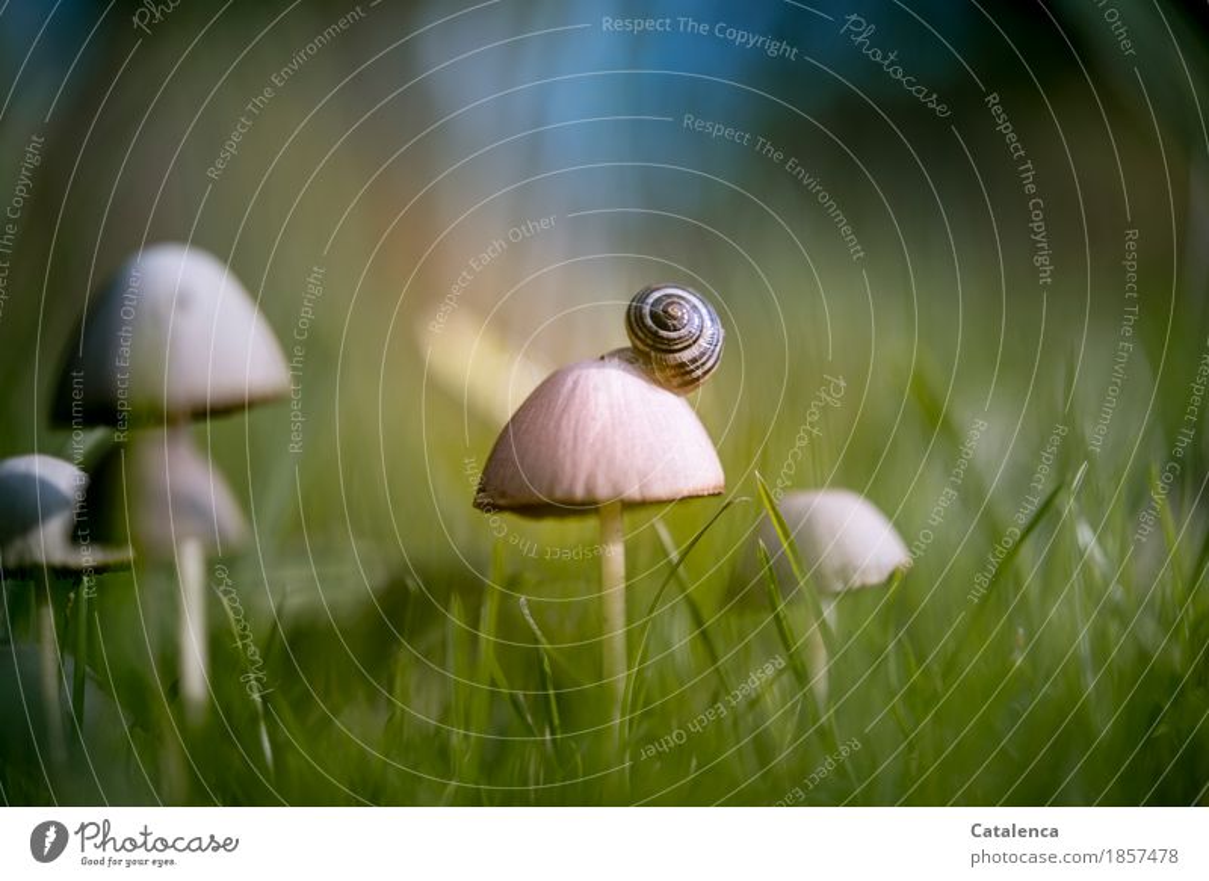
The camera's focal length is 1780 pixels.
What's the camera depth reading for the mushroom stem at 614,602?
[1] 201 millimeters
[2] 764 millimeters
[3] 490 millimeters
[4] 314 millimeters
1
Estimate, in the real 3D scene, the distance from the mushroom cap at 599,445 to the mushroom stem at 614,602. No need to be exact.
19 millimeters.
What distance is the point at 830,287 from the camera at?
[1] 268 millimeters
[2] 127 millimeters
1
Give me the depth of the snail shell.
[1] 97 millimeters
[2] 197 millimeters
2
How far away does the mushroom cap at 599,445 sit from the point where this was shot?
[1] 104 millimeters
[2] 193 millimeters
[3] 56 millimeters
2
